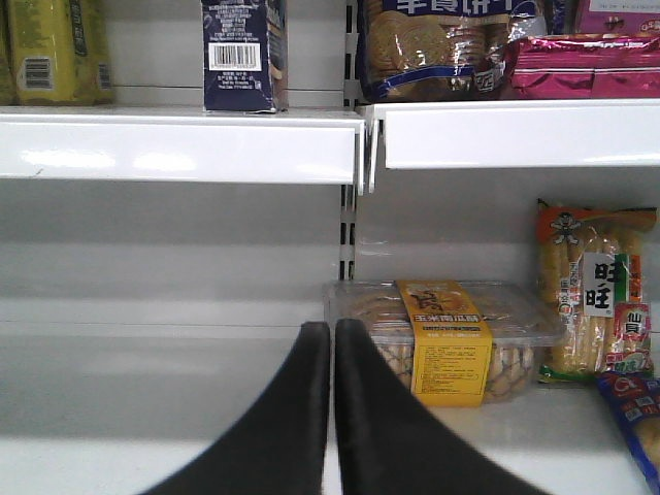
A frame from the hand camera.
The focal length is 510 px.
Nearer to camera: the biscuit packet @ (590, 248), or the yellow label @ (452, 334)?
the yellow label

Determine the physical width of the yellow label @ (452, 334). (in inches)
2.8 in

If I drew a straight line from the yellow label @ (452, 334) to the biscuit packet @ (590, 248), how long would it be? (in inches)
8.1 in

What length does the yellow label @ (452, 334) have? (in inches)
5.6 in

